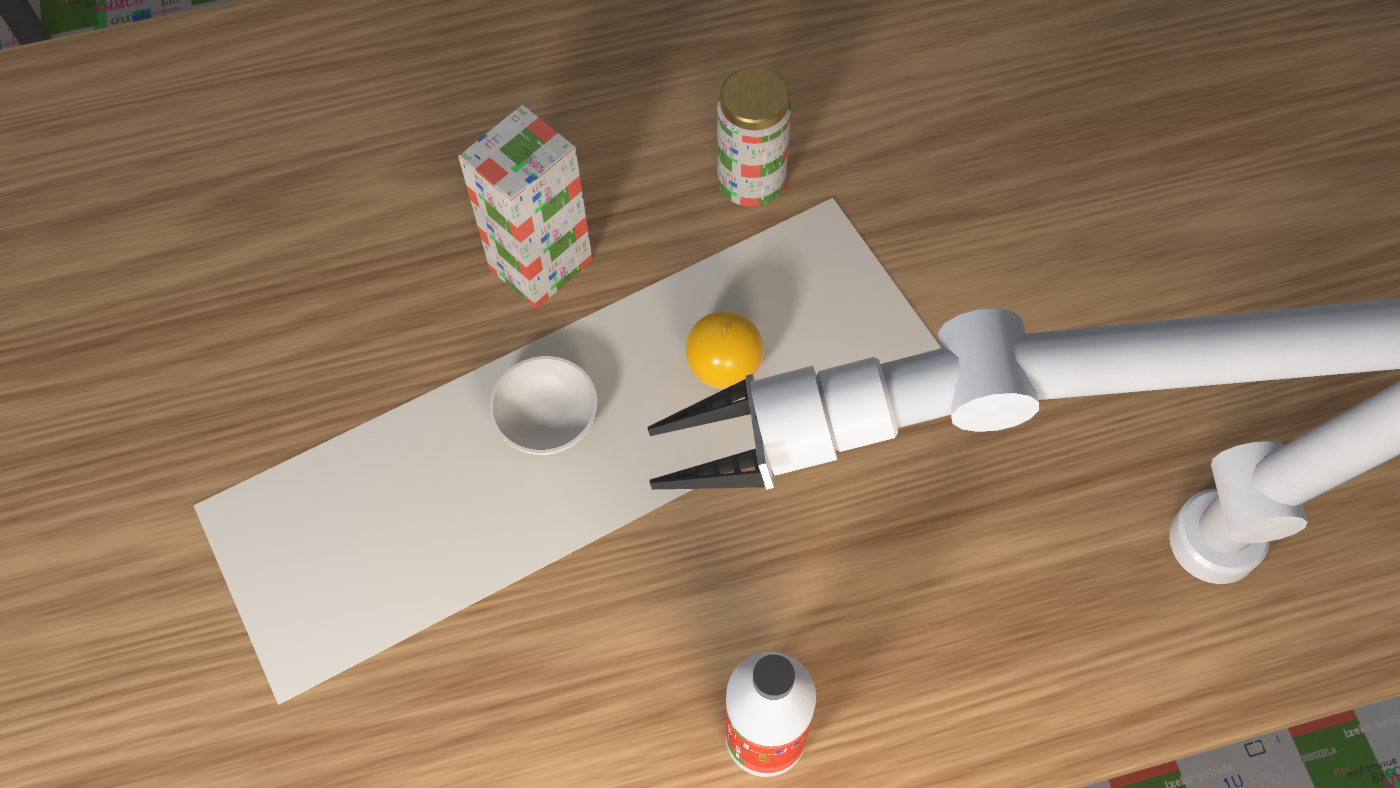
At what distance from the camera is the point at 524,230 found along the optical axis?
1243mm

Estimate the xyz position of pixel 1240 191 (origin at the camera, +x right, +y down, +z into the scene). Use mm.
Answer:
(542, -203, 1411)

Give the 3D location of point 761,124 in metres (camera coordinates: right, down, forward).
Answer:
(0.056, -0.247, 1.289)

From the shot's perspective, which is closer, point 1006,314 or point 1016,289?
point 1006,314

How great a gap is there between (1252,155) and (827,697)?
28.21 inches

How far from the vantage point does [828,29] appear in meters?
1.510

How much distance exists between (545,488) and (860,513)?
28.5 centimetres

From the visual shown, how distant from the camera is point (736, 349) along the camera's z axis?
1265 mm

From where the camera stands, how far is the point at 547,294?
1356mm

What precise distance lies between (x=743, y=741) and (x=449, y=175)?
0.669 meters

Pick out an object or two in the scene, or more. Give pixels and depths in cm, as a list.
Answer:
- jar [753,136]: 130.1 cm
- box [528,205]: 122.0 cm

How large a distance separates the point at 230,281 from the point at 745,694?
68.7 cm

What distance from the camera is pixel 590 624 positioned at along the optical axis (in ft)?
3.999

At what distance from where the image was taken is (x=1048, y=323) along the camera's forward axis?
1.346 m

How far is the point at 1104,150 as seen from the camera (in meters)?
1.435

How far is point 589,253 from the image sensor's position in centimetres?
136.8

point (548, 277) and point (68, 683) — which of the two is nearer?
point (68, 683)
